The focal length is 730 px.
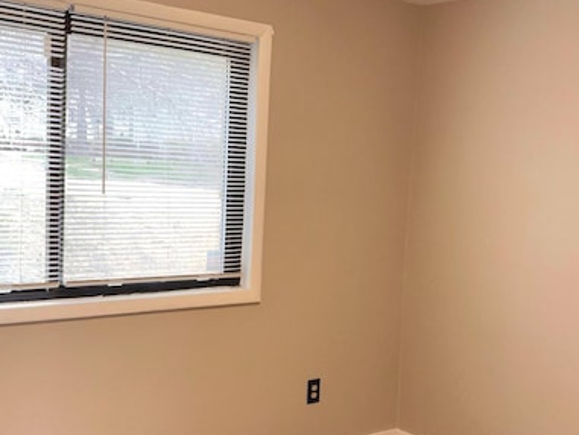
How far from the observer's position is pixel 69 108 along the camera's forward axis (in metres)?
2.68

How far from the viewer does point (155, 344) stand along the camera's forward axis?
2.93 meters

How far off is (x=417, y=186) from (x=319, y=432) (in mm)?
1312

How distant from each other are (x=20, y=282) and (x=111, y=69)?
85cm

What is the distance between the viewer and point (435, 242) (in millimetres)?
3599

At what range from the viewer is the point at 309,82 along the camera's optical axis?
328 centimetres

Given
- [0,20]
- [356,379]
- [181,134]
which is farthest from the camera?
[356,379]

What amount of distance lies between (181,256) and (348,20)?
134 cm

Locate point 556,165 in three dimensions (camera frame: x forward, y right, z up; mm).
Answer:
(3093, 1136, 222)

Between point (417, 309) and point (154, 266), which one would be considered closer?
point (154, 266)

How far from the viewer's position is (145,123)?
9.40 feet

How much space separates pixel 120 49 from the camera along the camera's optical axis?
9.12 ft

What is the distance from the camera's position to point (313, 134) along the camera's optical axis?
3.32 meters

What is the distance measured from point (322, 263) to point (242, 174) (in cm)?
59

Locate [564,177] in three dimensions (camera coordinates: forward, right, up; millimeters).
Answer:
(3063, 1158, 169)

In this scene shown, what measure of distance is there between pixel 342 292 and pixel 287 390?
531 millimetres

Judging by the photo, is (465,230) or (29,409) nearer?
(29,409)

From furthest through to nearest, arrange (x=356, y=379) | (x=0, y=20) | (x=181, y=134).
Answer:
(x=356, y=379)
(x=181, y=134)
(x=0, y=20)

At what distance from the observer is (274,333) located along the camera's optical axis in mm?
3284

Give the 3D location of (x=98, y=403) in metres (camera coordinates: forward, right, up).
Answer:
(2.80, -0.73, -0.72)

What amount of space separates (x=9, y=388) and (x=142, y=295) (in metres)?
0.59

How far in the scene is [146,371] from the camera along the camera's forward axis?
291 cm

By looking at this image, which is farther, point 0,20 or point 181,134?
point 181,134
